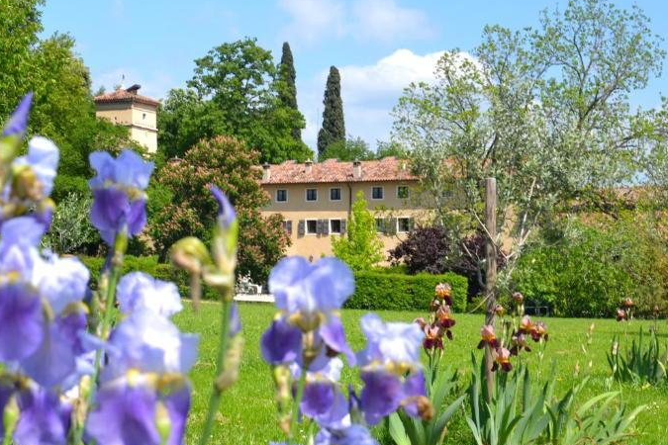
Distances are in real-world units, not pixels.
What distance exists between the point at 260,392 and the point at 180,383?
790cm

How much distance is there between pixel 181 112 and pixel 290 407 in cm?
4236

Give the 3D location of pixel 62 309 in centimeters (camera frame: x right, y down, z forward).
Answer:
(-35, 11, 110)

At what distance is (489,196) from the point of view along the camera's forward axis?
21.9ft

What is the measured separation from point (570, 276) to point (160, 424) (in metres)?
29.5

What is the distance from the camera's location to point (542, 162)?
1182 cm

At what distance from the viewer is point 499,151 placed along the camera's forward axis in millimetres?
11765

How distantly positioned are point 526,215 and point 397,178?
3053 cm

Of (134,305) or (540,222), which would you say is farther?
(540,222)

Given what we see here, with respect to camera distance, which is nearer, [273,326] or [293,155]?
[273,326]

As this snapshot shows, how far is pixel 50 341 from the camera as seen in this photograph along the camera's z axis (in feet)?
3.51

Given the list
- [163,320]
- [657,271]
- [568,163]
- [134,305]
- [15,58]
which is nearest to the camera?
[163,320]

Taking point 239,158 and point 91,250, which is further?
point 91,250

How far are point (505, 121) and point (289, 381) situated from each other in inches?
431

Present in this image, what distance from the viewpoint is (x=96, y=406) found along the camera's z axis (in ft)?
3.61

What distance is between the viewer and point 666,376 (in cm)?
1004

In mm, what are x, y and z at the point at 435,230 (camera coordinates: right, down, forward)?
(3601, 291, 31314)

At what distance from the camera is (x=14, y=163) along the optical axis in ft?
3.64

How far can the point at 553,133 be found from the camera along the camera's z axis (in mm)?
12165

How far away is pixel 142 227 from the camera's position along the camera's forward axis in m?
1.52

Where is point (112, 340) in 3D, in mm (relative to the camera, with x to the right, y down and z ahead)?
(-284, 152, 1107)

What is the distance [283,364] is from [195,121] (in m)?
39.5

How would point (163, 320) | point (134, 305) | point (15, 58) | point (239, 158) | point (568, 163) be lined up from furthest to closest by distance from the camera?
point (239, 158)
point (15, 58)
point (568, 163)
point (134, 305)
point (163, 320)
